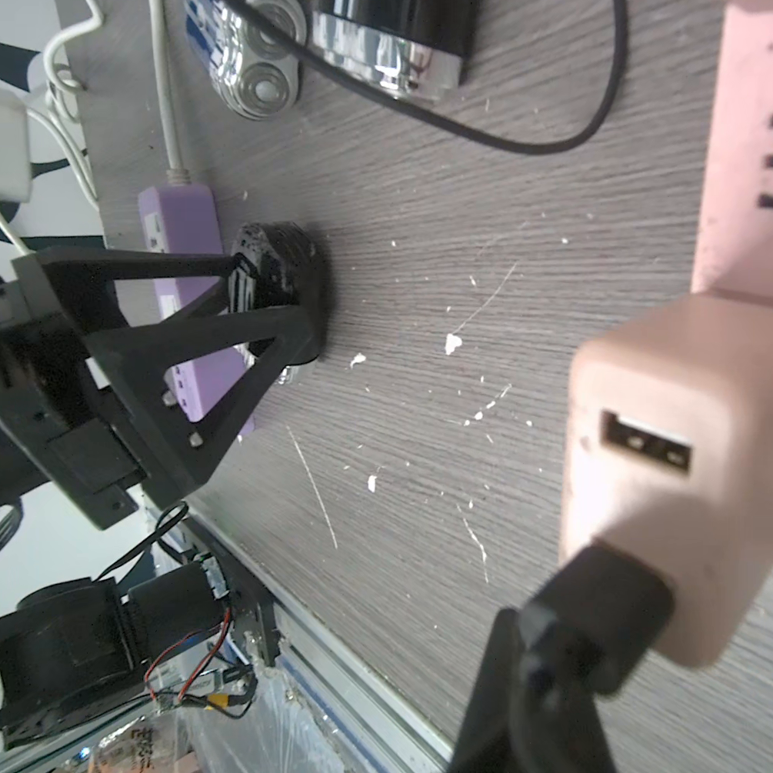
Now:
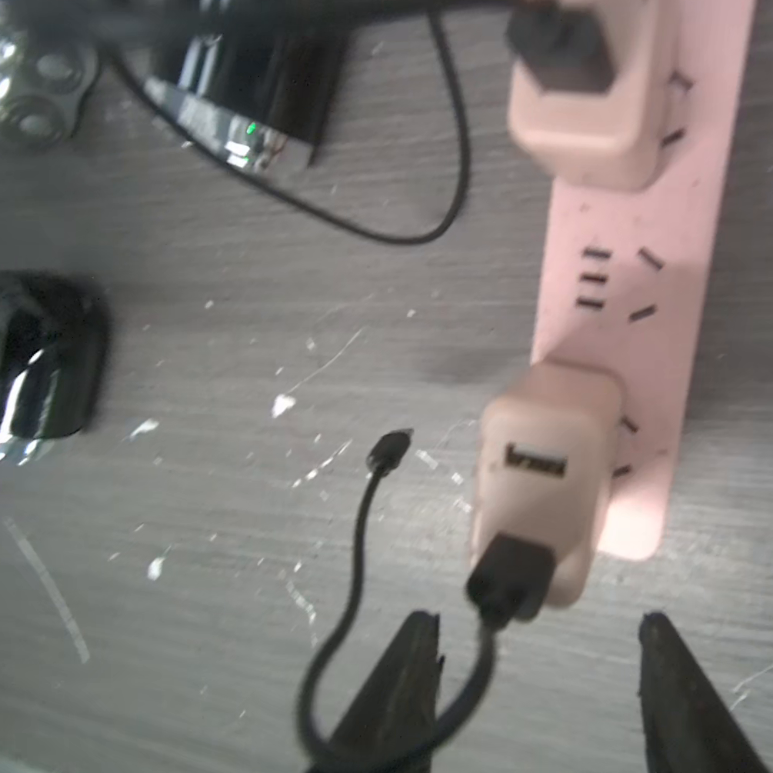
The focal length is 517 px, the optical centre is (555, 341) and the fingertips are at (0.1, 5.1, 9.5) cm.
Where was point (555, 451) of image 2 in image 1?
[675, 431]
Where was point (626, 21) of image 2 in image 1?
out of view
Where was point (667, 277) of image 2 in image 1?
out of view
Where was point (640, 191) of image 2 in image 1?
out of view
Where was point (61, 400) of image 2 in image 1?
[300, 332]
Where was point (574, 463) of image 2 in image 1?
[703, 453]
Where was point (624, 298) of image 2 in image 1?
out of view
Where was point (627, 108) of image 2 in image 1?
out of view
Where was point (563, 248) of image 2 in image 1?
[738, 121]
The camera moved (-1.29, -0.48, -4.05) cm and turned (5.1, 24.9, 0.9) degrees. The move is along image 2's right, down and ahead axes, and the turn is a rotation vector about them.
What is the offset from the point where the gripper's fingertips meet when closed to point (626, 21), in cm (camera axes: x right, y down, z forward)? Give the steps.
Match in image 1: out of view, so can't triangulate
Estimated depth ≈ 10.5 cm
Right of the camera ≈ 1.5 cm
Down from the camera ≈ -6.1 cm
Offset = (right, down, depth) - fingertips = (1.5, -6.1, 10.5) - (0.1, 5.1, 9.5) = (1.4, -11.2, 1.0) cm
Between the fingers? no
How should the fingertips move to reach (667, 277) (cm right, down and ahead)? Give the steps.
Match in image 1: out of view, so can't triangulate
Estimated depth ≈ 13.2 cm
Right of the camera = (x - centre x) × depth / focal length = (667 - 555) × 13.2 / 517 = 2.9 cm
Down from the camera = (y - centre y) × depth / focal length = (277 - 341) × 13.2 / 517 = -1.6 cm
Offset = (right, down, depth) - fingertips = (2.9, -1.6, 13.2) - (0.1, 5.1, 9.5) = (2.8, -6.7, 3.7) cm
Between the fingers? no
